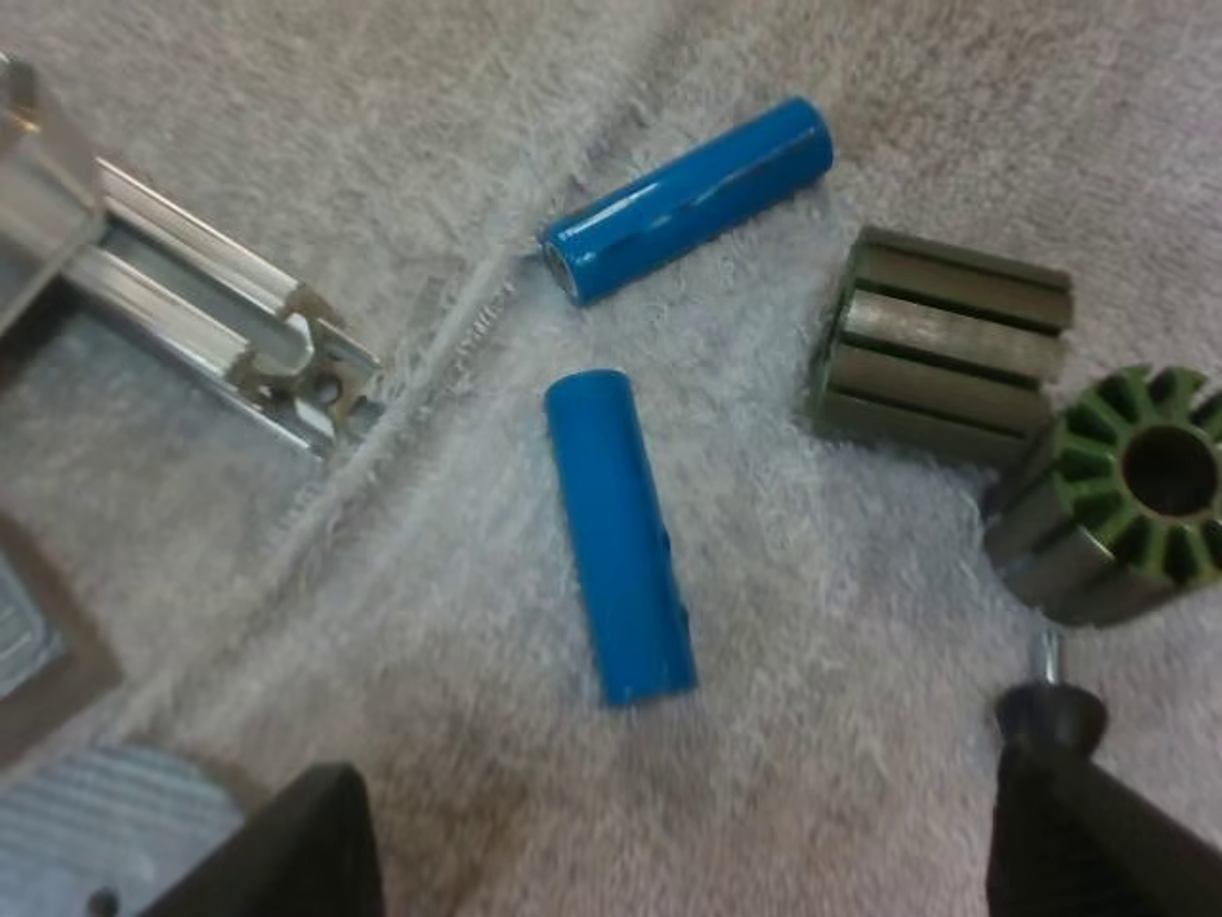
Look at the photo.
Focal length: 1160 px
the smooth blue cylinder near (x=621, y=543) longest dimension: 6.6 cm
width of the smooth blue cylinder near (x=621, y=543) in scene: 1.8 cm
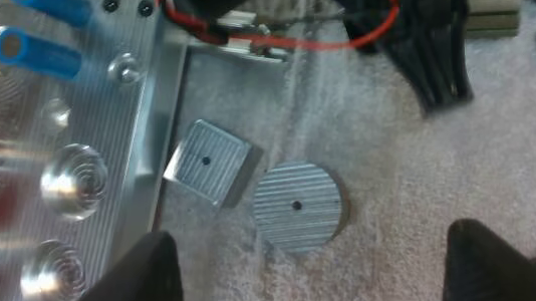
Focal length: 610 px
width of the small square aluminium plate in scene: 4.4 cm
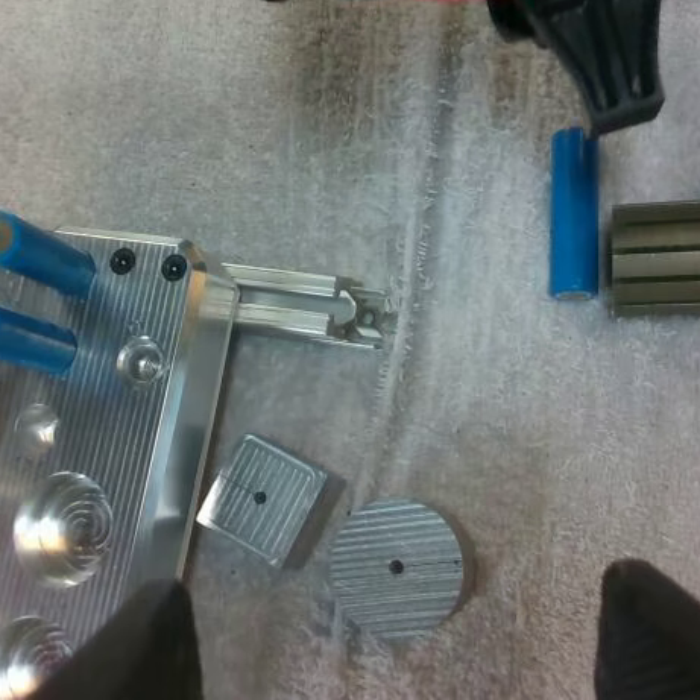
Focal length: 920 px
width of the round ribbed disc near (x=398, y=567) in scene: 4.9 cm
